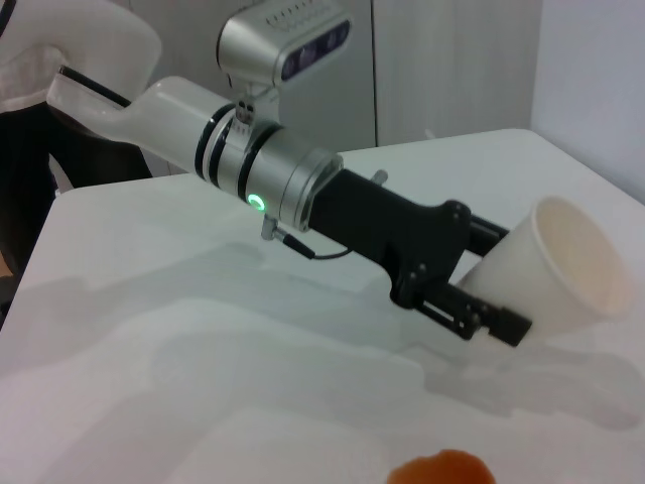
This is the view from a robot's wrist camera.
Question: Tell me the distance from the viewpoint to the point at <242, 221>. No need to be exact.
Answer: About 65 centimeters.

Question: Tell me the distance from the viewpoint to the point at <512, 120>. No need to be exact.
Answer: About 110 centimeters.

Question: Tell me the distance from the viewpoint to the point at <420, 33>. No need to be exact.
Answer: About 138 centimeters.

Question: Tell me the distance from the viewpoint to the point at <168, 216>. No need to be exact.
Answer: About 67 centimeters.

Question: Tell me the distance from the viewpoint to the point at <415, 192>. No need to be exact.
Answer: About 69 centimeters.

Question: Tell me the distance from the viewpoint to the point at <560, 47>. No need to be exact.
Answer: About 75 centimeters.

